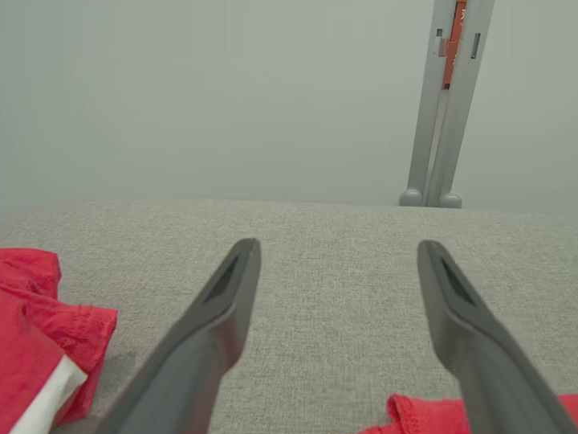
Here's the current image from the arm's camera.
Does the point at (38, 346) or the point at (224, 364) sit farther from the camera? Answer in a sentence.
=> My answer is the point at (38, 346).
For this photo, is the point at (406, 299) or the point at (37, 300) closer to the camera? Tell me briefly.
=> The point at (37, 300), I think.
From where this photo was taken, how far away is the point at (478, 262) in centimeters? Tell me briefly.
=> 28.6 centimeters or so.
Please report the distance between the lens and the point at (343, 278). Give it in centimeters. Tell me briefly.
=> Around 27.3 centimeters.
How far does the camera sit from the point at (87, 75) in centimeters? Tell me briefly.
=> About 65.2 centimeters.
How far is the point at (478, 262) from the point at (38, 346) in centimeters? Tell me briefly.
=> Close to 27.4 centimeters.
